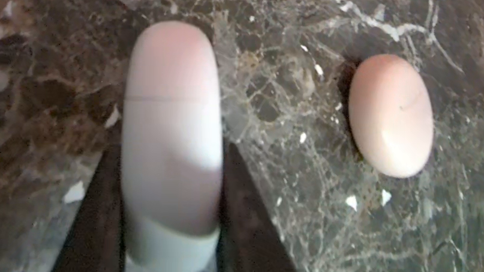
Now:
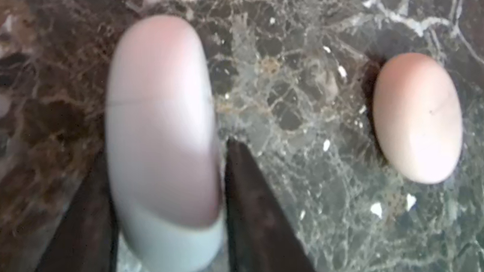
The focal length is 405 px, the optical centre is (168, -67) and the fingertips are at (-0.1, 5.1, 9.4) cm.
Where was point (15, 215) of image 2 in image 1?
[11, 180]
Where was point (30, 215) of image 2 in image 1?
[24, 182]
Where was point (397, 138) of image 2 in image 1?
[371, 134]
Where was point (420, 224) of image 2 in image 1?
[395, 219]
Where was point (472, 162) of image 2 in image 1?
[448, 164]
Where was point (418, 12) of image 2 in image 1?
[394, 18]
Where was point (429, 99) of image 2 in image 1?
[401, 97]
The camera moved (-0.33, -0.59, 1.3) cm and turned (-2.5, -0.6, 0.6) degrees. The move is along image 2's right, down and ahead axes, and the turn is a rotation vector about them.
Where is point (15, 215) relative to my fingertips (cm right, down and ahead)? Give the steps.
In image 1: (11, 180)
Lens distortion: small
Without the rotation = (11, 180) rotated by (2.5, 0.6, -0.6) degrees = (22, 157)
Disparity in y = 157 - 215 = -58 px
Pixels from centre = 157 - (-67) = 224 px
Depth = (focal length * move down - pixels from centre * move ahead) / disparity = (405 * (-0.59) - 224 * 1.3) / (-58) = (-238.95 - 291.2) / (-58) = -530.15 / (-58) = 9.1 cm
Right of the camera ~ -3.5 cm
Down from the camera ~ 6.0 cm
Offset = (right, down, depth) - fingertips = (-3.5, 6.0, 9.1) - (-0.1, 5.1, 9.4) = (-3.4, 0.9, -0.3) cm
Between the fingers? maybe
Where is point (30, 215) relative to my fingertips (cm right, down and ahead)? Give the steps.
In image 1: (24, 182)
Lens distortion: small
Without the rotation = (24, 182) rotated by (2.5, 0.6, -0.6) degrees = (35, 159)
Disparity in y = 159 - 215 = -56 px
Pixels from centre = 159 - (-67) = 226 px
Depth = (focal length * move down - pixels from centre * move ahead) / disparity = (405 * (-0.59) - 226 * 1.3) / (-56) = (-238.95 - 293.8) / (-56) = -532.75 / (-56) = 9.5 cm
Right of the camera ~ -3.2 cm
Down from the camera ~ 6.2 cm
Offset = (right, down, depth) - fingertips = (-3.2, 6.2, 9.5) - (-0.1, 5.1, 9.4) = (-3.1, 1.1, 0.1) cm
Between the fingers? maybe
